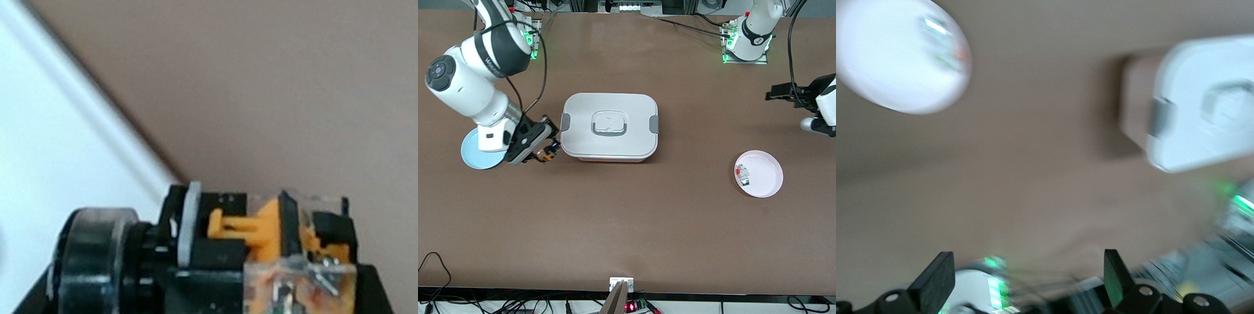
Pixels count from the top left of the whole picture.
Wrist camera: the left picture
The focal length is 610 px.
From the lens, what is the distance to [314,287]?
0.423ft

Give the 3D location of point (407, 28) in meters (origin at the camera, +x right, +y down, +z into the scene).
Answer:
(0.140, -0.089, 0.410)

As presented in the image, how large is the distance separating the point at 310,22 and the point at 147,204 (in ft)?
0.687

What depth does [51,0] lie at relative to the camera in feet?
1.566

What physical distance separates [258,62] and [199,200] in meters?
0.303

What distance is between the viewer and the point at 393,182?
41.1 centimetres

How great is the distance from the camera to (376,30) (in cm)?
41.5

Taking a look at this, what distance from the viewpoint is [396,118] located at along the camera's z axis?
411mm

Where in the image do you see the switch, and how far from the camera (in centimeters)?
(245,296), 13.0 centimeters

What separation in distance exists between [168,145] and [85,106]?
149 millimetres

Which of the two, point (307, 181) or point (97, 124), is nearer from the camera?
point (97, 124)

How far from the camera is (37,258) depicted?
0.974 ft

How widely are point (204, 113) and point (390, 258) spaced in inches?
6.39

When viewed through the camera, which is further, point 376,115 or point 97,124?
point 376,115

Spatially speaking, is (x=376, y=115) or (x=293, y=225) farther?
(x=376, y=115)

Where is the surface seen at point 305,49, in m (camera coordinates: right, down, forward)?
(0.070, -0.077, 0.427)

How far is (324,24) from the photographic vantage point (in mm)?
424

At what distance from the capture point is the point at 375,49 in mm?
415
